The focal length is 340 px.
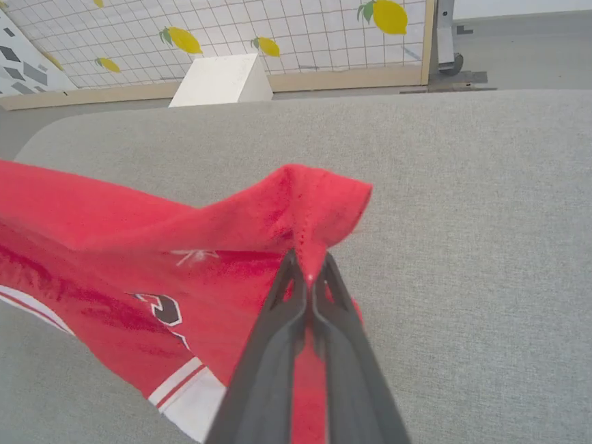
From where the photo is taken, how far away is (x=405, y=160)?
0.397m

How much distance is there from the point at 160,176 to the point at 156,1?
727mm

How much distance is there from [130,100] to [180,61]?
1.139 ft

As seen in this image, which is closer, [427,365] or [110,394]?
[427,365]

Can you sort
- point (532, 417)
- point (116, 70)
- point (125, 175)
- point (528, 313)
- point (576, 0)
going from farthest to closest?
1. point (116, 70)
2. point (576, 0)
3. point (125, 175)
4. point (528, 313)
5. point (532, 417)

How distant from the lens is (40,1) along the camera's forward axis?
38.99 inches

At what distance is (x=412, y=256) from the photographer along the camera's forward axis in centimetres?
33.1

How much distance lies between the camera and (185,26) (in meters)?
0.972

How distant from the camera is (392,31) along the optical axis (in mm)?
856

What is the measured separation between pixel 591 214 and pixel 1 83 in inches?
77.17

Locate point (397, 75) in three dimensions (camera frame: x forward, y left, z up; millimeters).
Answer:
(954, -289, 414)

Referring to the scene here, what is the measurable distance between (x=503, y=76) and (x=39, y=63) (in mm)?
1554

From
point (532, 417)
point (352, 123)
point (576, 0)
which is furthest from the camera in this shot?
point (576, 0)

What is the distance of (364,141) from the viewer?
0.431 metres

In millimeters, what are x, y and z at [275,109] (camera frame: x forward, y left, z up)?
(512, 30, 169)

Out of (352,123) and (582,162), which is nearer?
(582,162)

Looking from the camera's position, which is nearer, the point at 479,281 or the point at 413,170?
the point at 479,281

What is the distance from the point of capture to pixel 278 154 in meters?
0.450

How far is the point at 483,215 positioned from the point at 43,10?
135.2 cm

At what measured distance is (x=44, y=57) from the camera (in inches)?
47.08

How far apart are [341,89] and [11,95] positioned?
145.7 cm

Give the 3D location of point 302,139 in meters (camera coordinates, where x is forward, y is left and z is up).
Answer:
(0.456, -0.010, 0.111)

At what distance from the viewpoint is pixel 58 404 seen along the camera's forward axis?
37.0 centimetres
